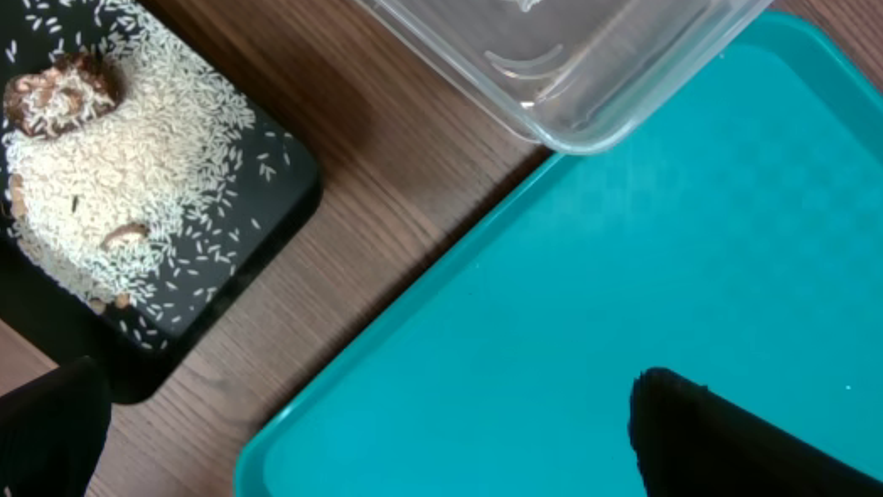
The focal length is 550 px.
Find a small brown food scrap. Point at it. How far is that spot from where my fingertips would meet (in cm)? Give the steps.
Where the fingertips would meet: pixel (366, 389), depth ≈ 9.5 cm
Small brown food scrap: pixel (61, 98), depth ≈ 28.3 cm
Forward = object depth - fingertip depth = 28.3 - 9.5 = 18.8 cm
Right of the fingertips ≈ -16.1 cm
Down from the fingertips ≈ -8.4 cm
Total distance = √(forward² + right² + down²) = √(18.8² + (-16.1)² + (-8.4)²) = 26.1 cm
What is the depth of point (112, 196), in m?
0.316
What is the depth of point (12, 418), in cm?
7.1
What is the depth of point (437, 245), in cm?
31.4
